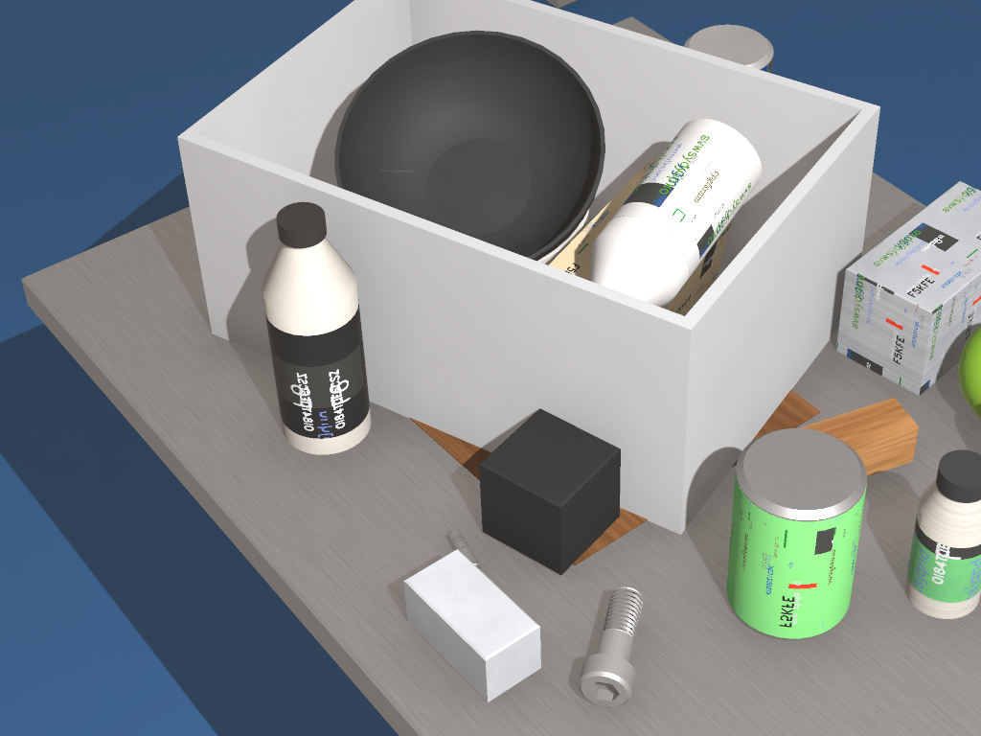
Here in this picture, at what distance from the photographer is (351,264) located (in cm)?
119.8

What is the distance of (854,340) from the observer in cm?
127.8

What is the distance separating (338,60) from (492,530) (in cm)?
37.9

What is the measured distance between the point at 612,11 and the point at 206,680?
4.447 feet

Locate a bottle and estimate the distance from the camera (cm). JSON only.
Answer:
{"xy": [675, 213], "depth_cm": 118.5}

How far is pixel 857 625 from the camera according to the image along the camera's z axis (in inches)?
43.88

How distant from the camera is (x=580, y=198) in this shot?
126.3 cm

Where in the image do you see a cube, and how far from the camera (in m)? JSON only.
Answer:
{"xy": [550, 491], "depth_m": 1.118}

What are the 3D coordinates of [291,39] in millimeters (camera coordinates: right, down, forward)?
(-299, -493, 2806)

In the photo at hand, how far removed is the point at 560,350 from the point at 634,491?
0.108m

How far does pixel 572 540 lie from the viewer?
1141 millimetres

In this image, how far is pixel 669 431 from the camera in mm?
1123

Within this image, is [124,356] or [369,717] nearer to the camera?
[124,356]

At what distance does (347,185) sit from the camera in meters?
1.265

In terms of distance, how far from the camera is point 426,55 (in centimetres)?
129.1

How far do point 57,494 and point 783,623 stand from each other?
3.966 ft

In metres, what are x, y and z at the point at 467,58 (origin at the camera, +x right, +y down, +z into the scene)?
(-0.016, -0.215, 1.299)

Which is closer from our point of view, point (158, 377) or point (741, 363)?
point (741, 363)

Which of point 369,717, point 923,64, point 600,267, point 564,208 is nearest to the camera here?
point 600,267
